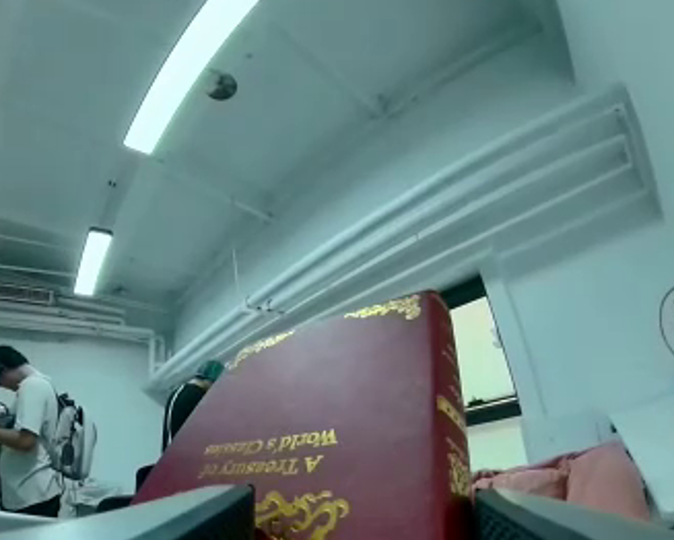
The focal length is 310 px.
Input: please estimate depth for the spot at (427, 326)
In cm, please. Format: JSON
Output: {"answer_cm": 11.9}
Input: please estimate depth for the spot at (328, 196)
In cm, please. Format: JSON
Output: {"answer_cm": 253.9}
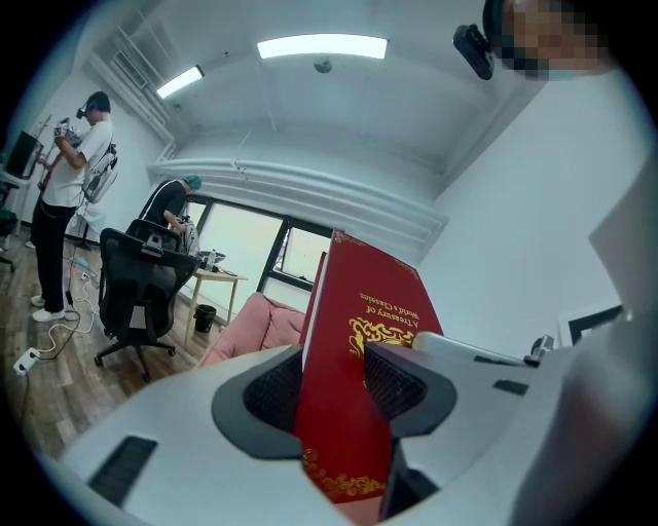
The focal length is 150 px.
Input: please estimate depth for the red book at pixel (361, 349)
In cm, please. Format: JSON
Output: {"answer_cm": 10.7}
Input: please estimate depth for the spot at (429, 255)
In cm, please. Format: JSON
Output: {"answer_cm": 159.5}
